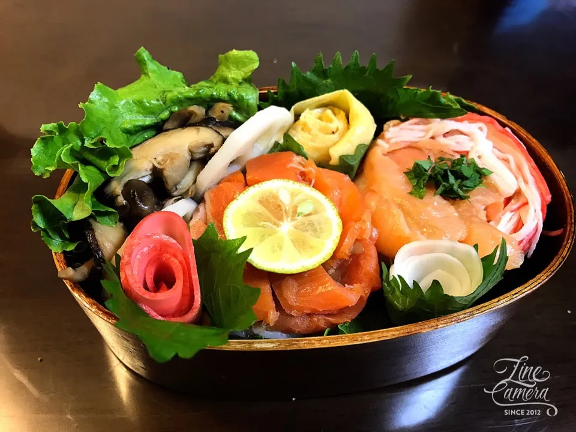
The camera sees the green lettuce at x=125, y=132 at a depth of 22.6cm.
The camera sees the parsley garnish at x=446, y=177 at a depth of 22.3cm.
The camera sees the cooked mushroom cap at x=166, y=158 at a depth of 21.7cm.
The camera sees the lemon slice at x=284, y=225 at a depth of 20.0cm.
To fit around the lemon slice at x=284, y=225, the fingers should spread 3.8cm.
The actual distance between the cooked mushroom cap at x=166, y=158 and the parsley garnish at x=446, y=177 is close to 10.0cm.
